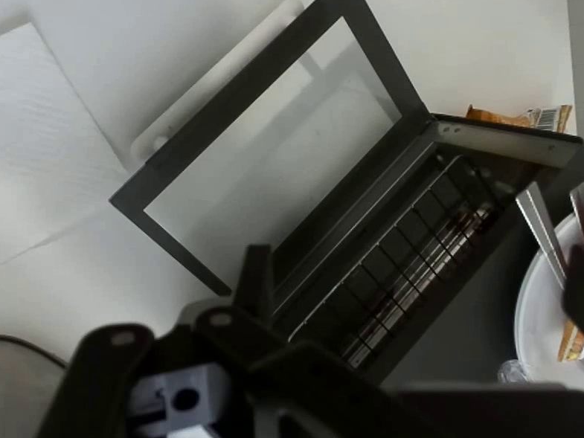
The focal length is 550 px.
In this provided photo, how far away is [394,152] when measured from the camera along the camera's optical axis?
1.826 feet

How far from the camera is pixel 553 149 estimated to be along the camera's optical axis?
1.354 feet

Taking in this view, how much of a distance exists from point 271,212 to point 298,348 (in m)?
0.439

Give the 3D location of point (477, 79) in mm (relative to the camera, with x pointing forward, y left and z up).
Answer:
(602, -209, 158)

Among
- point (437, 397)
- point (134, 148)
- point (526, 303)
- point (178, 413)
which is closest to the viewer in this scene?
point (437, 397)

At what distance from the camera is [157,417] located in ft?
0.378

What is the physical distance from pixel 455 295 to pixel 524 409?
0.311 metres

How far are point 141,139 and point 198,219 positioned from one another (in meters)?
0.088

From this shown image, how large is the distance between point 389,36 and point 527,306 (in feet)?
0.994

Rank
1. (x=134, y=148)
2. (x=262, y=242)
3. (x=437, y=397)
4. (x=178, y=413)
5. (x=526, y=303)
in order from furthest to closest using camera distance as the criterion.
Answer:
(x=262, y=242) > (x=134, y=148) > (x=526, y=303) > (x=178, y=413) > (x=437, y=397)

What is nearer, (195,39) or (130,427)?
(130,427)

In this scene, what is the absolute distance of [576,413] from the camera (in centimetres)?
8.9

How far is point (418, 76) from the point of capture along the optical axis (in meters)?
0.574

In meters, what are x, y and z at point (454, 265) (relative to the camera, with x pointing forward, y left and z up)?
(0.427, -0.129, -0.037)

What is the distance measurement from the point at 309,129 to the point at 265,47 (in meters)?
0.104

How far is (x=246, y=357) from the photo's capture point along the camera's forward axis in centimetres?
10.3

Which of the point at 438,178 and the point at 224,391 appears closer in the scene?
the point at 224,391

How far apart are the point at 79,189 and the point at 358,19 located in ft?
0.946

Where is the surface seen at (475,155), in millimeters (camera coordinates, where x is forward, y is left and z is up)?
(493, -169, 59)

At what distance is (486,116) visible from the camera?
1.985ft

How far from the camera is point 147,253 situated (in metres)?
0.506

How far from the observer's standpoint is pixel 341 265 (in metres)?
0.513

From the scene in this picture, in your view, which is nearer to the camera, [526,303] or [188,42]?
[526,303]
